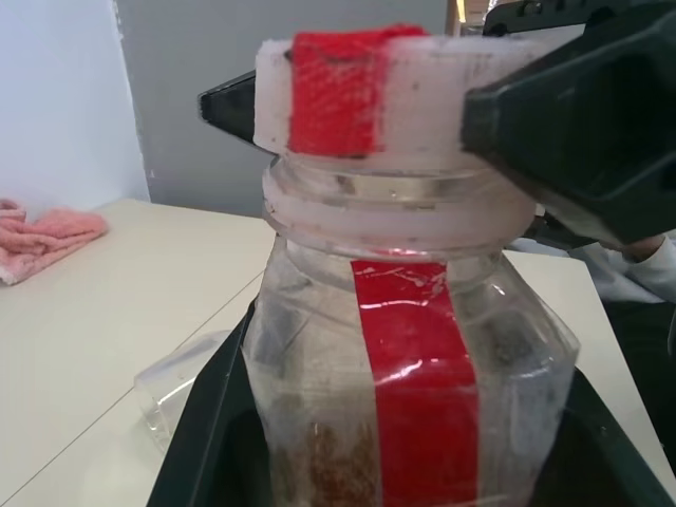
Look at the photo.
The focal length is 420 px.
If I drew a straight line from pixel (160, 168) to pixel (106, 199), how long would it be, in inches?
4.6 in

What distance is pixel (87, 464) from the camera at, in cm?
26.6 cm

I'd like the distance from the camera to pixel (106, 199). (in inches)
29.2 in

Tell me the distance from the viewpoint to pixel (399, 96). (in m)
0.061 m

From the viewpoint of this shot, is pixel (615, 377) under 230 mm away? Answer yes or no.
no

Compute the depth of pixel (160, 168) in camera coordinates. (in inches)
31.6 in

